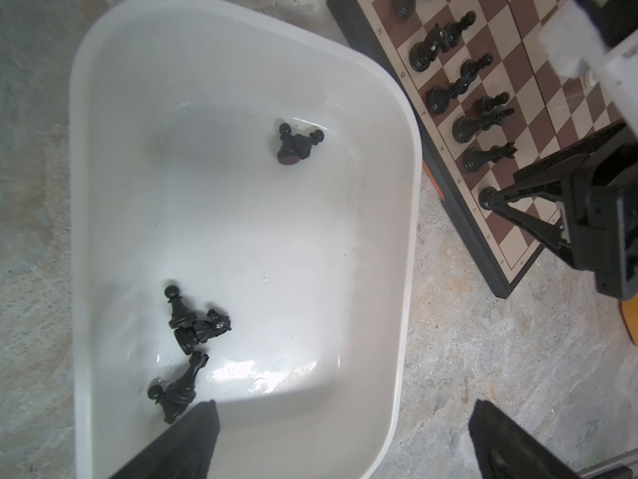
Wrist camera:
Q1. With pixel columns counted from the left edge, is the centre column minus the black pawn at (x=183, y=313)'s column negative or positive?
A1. Positive.

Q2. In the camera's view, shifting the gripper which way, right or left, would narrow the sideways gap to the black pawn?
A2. Left.

